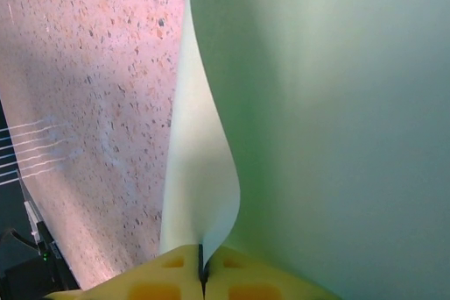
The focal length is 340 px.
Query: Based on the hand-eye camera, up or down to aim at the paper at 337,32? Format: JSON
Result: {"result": "up"}
